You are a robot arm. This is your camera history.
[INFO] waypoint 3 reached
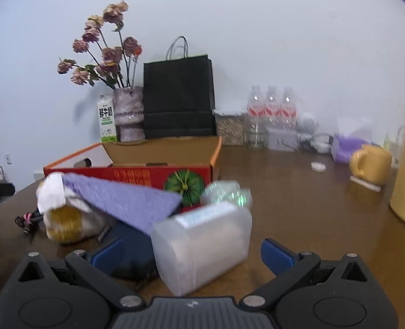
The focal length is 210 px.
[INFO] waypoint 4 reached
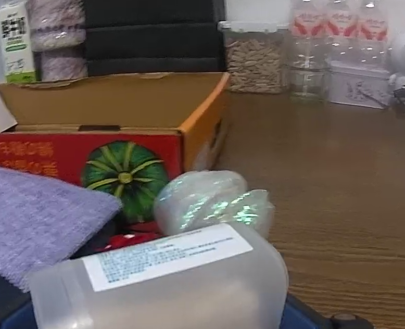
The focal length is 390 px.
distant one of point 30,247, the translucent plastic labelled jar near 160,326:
Point 30,247.
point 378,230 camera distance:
10 in.
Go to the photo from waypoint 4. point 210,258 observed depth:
5 in.
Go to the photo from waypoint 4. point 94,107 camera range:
19 in.
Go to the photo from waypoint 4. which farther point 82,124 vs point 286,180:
Point 82,124.
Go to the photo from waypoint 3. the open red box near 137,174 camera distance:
12 in.
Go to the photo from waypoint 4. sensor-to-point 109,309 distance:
4 in.
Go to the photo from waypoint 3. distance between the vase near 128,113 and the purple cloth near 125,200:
24 in.
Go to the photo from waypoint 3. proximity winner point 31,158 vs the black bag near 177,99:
The black bag near 177,99.
